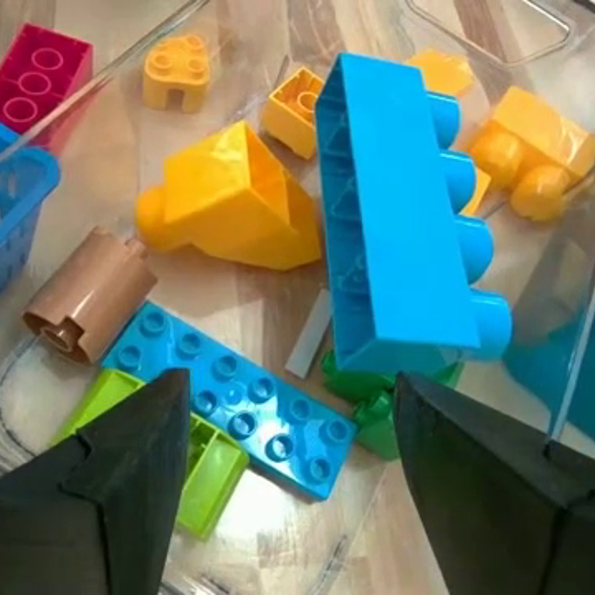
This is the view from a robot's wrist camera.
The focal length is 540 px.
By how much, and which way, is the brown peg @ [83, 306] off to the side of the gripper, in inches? Left by 2.6 in
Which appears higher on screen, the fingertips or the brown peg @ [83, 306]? The brown peg @ [83, 306]
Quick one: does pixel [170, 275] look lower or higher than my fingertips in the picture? Higher
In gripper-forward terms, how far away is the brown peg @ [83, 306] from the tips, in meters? Around 0.075 m
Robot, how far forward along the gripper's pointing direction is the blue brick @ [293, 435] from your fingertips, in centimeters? Around 7.5 cm
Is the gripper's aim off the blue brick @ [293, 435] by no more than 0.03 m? No
